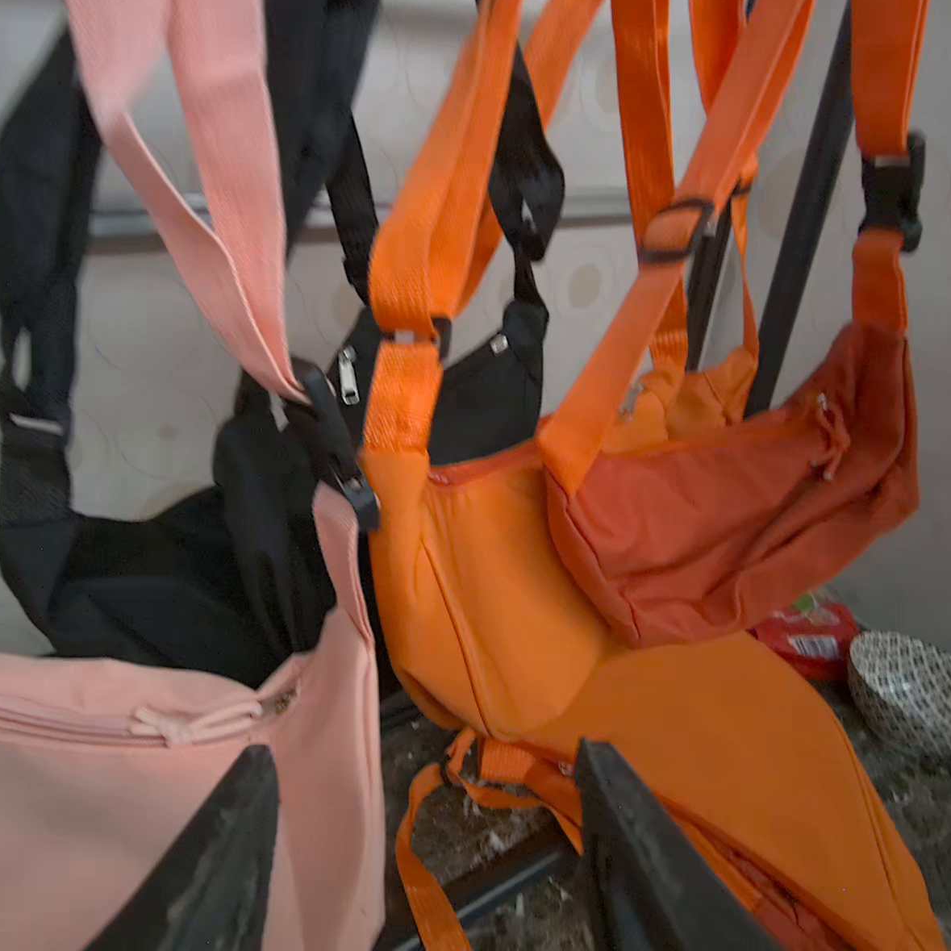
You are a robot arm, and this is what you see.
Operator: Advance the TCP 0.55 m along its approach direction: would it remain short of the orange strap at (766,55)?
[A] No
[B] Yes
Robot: A
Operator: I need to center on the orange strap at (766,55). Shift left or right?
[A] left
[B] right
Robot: B
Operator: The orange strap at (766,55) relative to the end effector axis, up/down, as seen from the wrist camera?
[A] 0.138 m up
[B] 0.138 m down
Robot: A
